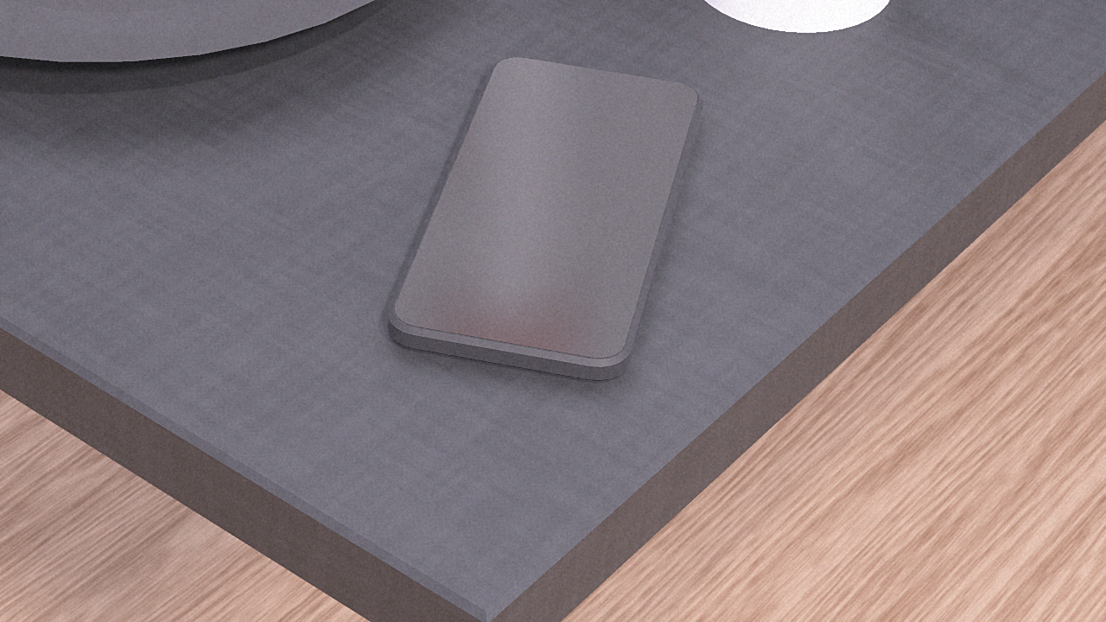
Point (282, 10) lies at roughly 32.1 in from the camera.
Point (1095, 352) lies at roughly 70.3 in from the camera.
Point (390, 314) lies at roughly 27.8 in from the camera.
